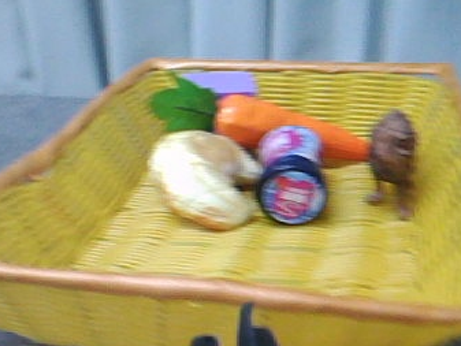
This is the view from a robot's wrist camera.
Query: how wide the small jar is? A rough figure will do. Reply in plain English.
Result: Something like 41 mm.
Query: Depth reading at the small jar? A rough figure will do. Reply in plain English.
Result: Estimated at 455 mm.
